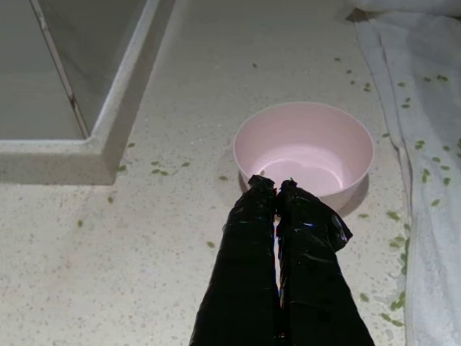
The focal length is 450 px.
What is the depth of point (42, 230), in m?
0.359
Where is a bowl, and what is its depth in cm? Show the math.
Pixel: (303, 142)
Edge pixels: (237, 131), (371, 169)
Size in the image = sqrt((371 - 237)^2 + (169 - 131)^2) = 139 px
Physical size: about 11.1 cm
Distance = focal length * physical size / size in the image = 450 * 11.1 / 139 = 35.9 cm
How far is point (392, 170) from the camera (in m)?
0.386
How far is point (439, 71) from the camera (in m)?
0.457
